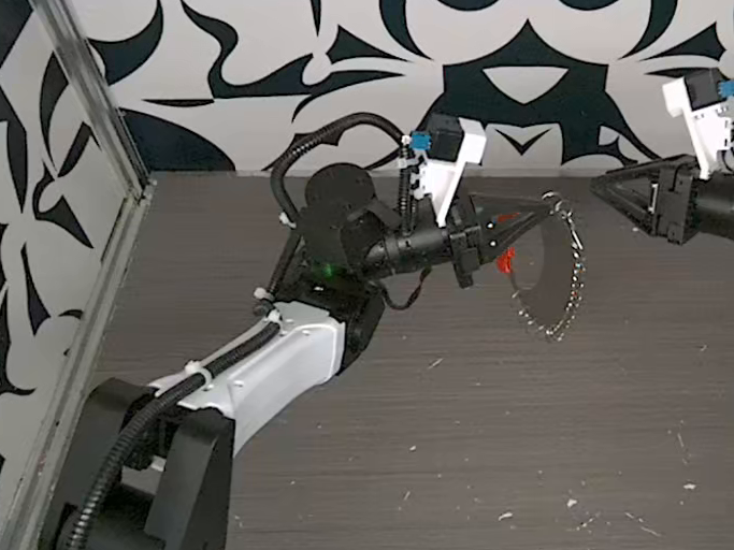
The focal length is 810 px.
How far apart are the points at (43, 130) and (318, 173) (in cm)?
57.4
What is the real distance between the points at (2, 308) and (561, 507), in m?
0.691
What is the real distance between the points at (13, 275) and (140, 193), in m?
0.318
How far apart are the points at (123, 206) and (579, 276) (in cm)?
82.9
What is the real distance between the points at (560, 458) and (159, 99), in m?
0.766
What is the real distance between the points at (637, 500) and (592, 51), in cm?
59.9
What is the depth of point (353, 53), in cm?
112.1
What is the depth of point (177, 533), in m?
0.472
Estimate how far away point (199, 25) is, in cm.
108.7
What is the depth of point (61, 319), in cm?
108.1
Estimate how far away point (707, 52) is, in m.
1.122
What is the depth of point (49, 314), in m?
1.069
